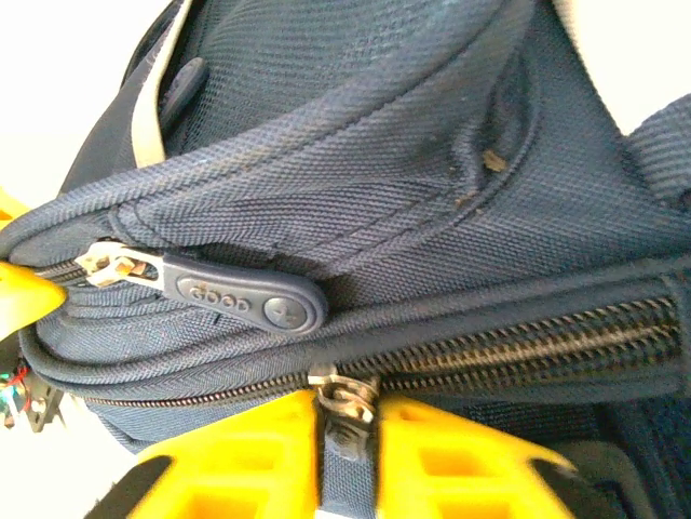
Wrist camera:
- Compute the depth of the zip at <539, 347> in camera coordinates.
- 7.6 centimeters
- Compute the depth of the point at <434, 467> in camera coordinates.
- 6.8 centimeters
- Compute the depth of the point at <26, 322> in camera coordinates.
- 11.1 centimeters
- Compute the depth of the point at <172, 368> in camera coordinates.
- 9.7 centimeters
- Compute the depth of the point at <173, 121> in camera coordinates.
- 11.6 centimeters
- Compute the depth of the point at <360, 440> in camera coordinates.
- 8.5 centimeters
- Measure the straight-line distance from the point at <434, 467> to the zip at <539, 347>.
- 2.8 centimeters
